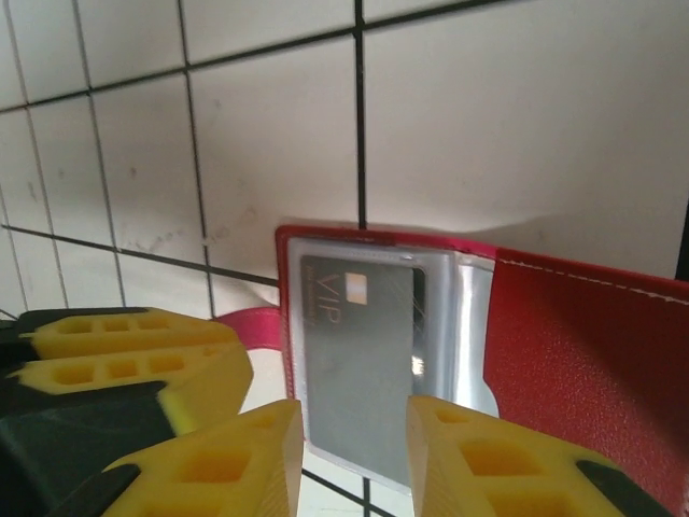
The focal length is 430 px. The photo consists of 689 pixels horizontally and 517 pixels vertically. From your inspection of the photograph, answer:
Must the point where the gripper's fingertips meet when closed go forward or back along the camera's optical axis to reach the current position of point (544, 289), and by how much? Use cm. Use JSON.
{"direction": "forward", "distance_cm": 2.8}

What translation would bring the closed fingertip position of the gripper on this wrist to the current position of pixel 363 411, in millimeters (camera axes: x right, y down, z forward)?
(6, 27, 82)

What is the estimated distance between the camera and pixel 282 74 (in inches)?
6.71

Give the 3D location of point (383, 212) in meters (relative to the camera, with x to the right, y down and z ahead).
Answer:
(0.015, -0.019, 0.157)

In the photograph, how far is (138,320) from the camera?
0.495 feet

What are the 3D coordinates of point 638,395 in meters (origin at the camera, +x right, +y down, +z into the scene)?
(0.076, 0.034, 0.109)

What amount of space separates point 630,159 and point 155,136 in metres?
0.22

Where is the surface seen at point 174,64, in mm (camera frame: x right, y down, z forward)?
(-83, -98, 208)

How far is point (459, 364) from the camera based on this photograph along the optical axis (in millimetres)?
148

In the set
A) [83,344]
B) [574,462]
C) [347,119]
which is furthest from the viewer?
[347,119]

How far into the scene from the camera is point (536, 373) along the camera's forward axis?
127 mm

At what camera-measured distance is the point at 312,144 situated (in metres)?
0.17

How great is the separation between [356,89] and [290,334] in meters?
0.11

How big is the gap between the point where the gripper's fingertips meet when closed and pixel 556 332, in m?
0.07

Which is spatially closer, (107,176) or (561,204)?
(561,204)

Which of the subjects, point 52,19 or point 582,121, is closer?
point 582,121

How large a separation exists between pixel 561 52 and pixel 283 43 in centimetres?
10.3

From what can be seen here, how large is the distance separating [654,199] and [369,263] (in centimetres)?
8.5

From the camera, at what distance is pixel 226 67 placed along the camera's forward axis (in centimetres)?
18.8

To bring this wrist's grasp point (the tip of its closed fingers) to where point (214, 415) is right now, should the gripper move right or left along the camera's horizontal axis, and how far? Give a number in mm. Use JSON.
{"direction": "left", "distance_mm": 41}

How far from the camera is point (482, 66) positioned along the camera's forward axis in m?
0.13

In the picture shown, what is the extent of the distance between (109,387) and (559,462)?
10.6cm

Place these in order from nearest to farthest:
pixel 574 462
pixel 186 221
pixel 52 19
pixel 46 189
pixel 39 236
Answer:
pixel 574 462, pixel 186 221, pixel 52 19, pixel 46 189, pixel 39 236

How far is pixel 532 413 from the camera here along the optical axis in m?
0.13

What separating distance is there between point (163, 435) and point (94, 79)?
0.23 meters

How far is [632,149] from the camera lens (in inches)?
4.31

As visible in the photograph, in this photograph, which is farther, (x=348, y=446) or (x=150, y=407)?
(x=348, y=446)
